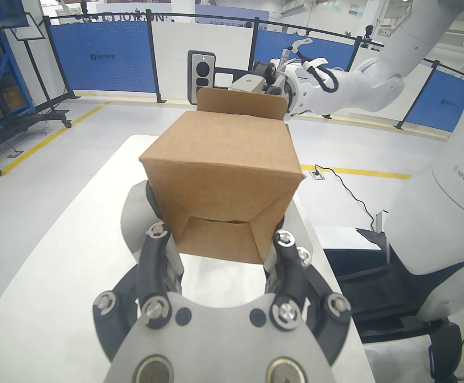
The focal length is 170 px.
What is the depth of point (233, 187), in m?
0.085
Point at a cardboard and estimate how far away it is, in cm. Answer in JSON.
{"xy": [224, 173], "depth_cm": 8.0}
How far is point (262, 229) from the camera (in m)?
0.104
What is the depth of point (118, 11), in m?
2.315
